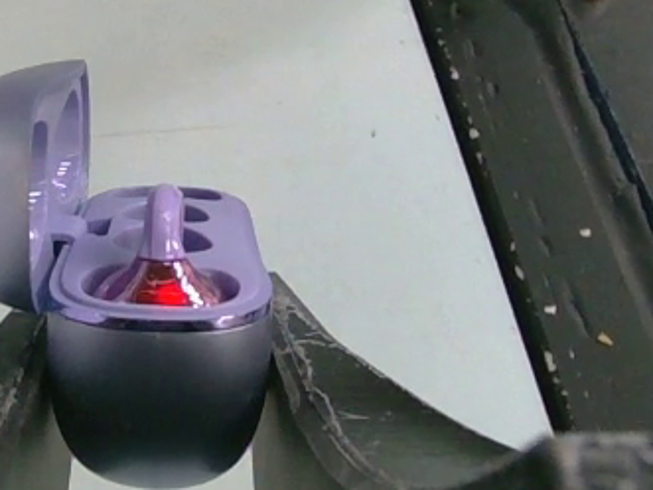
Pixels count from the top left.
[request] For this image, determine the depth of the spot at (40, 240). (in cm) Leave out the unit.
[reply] 9.9
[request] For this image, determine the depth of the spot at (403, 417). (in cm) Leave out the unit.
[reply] 8.4
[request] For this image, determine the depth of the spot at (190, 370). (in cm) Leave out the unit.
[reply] 9.5
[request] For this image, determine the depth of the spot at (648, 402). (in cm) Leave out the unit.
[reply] 32.9
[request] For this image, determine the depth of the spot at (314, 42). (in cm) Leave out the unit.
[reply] 40.1
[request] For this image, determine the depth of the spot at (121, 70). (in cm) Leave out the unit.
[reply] 38.5
